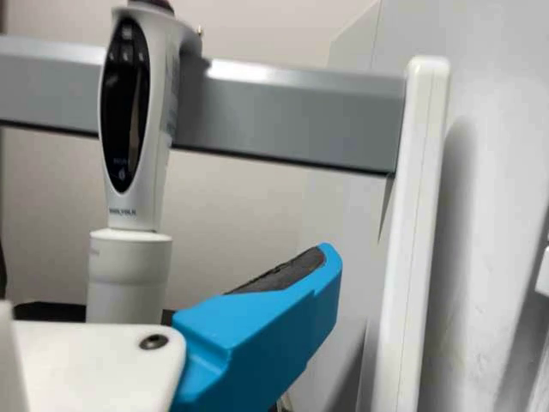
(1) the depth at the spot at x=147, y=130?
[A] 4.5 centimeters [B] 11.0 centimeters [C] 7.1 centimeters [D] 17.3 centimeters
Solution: D
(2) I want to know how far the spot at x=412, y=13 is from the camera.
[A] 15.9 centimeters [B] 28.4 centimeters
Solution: B
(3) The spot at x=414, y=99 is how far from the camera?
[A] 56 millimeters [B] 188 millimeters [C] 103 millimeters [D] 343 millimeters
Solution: B
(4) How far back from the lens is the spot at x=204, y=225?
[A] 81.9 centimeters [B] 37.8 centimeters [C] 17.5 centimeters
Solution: A
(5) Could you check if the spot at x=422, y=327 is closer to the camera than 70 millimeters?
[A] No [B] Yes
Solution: A
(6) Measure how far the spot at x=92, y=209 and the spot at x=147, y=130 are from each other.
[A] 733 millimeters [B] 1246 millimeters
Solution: A
